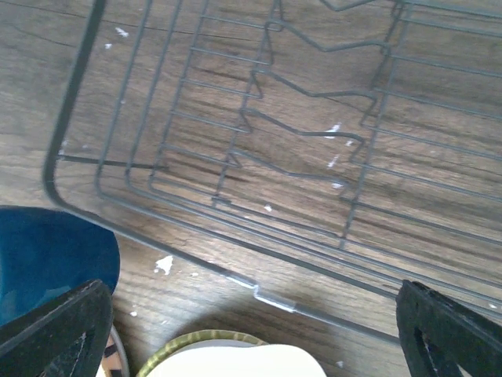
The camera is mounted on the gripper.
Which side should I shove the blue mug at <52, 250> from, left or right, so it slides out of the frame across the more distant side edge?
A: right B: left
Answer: B
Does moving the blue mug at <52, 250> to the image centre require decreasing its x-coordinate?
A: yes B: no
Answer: B
